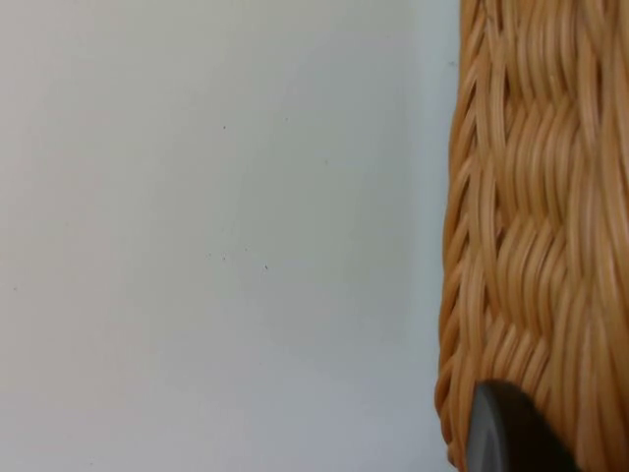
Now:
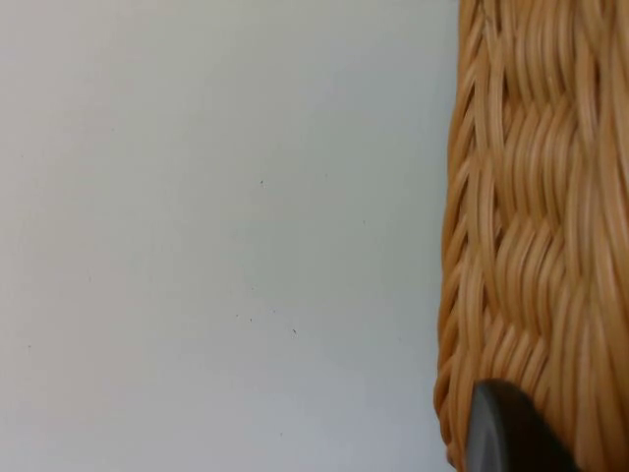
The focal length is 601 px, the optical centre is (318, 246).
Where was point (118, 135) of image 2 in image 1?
[85, 93]
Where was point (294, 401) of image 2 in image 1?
[273, 337]
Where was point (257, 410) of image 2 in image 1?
[239, 346]
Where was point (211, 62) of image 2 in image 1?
[169, 20]
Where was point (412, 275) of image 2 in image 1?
[378, 215]
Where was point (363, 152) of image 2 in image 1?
[323, 100]
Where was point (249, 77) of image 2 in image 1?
[207, 32]
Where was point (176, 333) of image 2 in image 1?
[156, 278]
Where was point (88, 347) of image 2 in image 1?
[74, 294]
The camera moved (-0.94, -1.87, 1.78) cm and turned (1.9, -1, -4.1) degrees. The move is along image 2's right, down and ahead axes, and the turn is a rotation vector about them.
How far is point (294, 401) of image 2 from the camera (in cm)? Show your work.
Match in image 1: (273, 337)
Lens distortion: small
Corrected for the turn = (273, 337) rotated by (-1.9, 1, 4.1) degrees = (276, 354)
Shift in y = 354 - 401 = -47 px
Pixels from centre = 354 - 246 = 108 px
Depth = (focal length * move down - pixels from centre * move ahead) / shift = (601 * (-1.87) - 108 * 1.78) / (-47) = (-1123.87 - 192.24) / (-47) = -1316.11 / (-47) = 28.0 cm
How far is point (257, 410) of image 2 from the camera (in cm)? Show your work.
Match in image 1: (239, 346)
Lens distortion: small
Corrected for the turn = (239, 346) rotated by (-1.9, 1, 4.1) degrees = (242, 361)
Shift in y = 361 - 410 = -49 px
Pixels from centre = 361 - 246 = 115 px
Depth = (focal length * move down - pixels from centre * move ahead) / shift = (601 * (-1.87) - 115 * 1.78) / (-49) = (-1123.87 - 204.7) / (-49) = -1328.57 / (-49) = 27.1 cm
